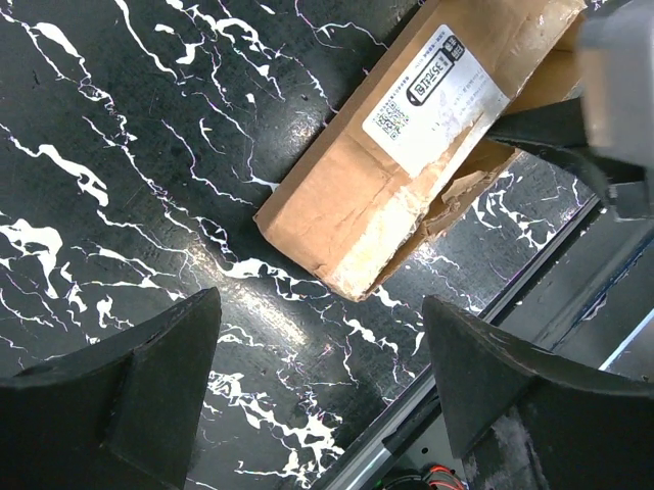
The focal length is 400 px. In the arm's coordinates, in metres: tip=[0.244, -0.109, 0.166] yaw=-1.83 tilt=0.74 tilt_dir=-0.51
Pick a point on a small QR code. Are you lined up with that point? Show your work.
Small QR code: pixel (391, 117)
Where the gripper would land, going straight down: (292, 258)
Gap right in the image ≈ 0.056 m
Gap up in the image ≈ 0.082 m
Image right, in the arm's axes = (cos(yaw), sin(yaw)) = (cos(-1.83), sin(-1.83)) = (-0.256, -0.967)
Image up, in the arm's axes = (-sin(yaw), cos(yaw)) = (0.967, -0.256)
Move = gap right × image right + gap up × image up = 0.056 × (-0.256, -0.967) + 0.082 × (0.967, -0.256) = (0.065, -0.075) m
New position = tip + move = (0.244, -0.109) + (0.065, -0.075) = (0.309, -0.184) m
Distance to move = √(0.065² + (-0.075)²) = 0.099 m
Lined up (within 0.02 m)? 0.099 ≥ 0.02, so no
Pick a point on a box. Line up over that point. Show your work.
Box: pixel (395, 167)
Where the gripper would land, going straight down: (292, 258)
Gap right in the image ≈ 0.060 m
Gap up in the image ≈ 0.054 m
Image right, in the arm's axes = (cos(yaw), sin(yaw)) = (cos(-1.83), sin(-1.83)) = (-0.256, -0.967)
Image up, in the arm's axes = (-sin(yaw), cos(yaw)) = (0.967, -0.256)
Move = gap right × image right + gap up × image up = 0.060 × (-0.256, -0.967) + 0.054 × (0.967, -0.256) = (0.037, -0.072) m
New position = tip + move = (0.244, -0.109) + (0.037, -0.072) = (0.281, -0.181) m
Distance to move = √(0.037² + (-0.072)²) = 0.081 m
Already lined up (within 0.02 m)? 0.081 ≥ 0.02, so no
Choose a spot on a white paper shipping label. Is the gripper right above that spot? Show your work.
White paper shipping label: pixel (444, 92)
Where the gripper would land, going straight down: (292, 258)
Gap right in the image ≈ 0.088 m
Gap up in the image ≈ 0.098 m
Image right, in the arm's axes = (cos(yaw), sin(yaw)) = (cos(-1.83), sin(-1.83)) = (-0.256, -0.967)
Image up, in the arm's axes = (-sin(yaw), cos(yaw)) = (0.967, -0.256)
Move = gap right × image right + gap up × image up = 0.088 × (-0.256, -0.967) + 0.098 × (0.967, -0.256) = (0.072, -0.110) m
New position = tip + move = (0.244, -0.109) + (0.072, -0.110) = (0.316, -0.219) m
Distance to move = √(0.072² + (-0.110)²) = 0.131 m
Lined up (within 0.02 m)? 0.131 ≥ 0.02, so no
